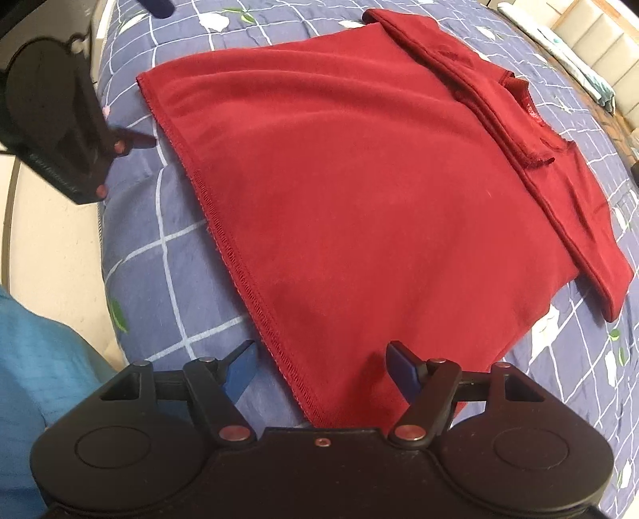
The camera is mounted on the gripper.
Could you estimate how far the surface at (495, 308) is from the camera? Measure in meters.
Maybe 0.198 m.
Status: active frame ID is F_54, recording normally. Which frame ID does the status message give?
F_54
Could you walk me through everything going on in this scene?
A red piece of fabric, partly folded over along its far side, is spread out on a bed with a blue, white-lined cover. A dark gripper reaches in from the bottom with its fingertips at the near edge of the fabric, and another dark device shows at the upper left. Some blue fabric is visible at the lower left, and part of a pale padded headboard is at the upper right.
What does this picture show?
It shows a dark gripper at the edge of a partly folded red cloth laid out on a bed.
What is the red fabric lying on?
It's lying on a bed with a blue, white-lined cover.
